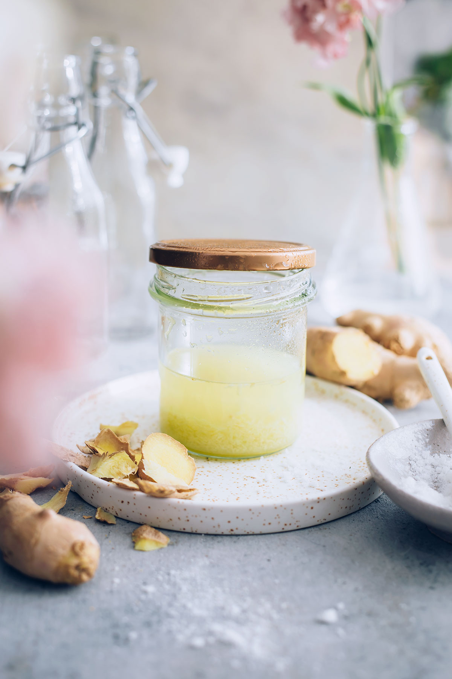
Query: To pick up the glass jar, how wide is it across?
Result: Around 7.5 cm, I'd say.
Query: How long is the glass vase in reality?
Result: 15.4 cm or so.
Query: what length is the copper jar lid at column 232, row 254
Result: Looks like 7.9 cm.
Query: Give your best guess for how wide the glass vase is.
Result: Looks like 7.2 cm.
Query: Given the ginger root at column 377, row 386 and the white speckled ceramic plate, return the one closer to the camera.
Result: I'd say the white speckled ceramic plate.
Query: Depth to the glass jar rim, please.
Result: Somewhere near 40.9 cm.
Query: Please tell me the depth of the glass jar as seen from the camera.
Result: I'd say 42.8 cm.
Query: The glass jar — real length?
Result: It measures roughly 11.0 cm.
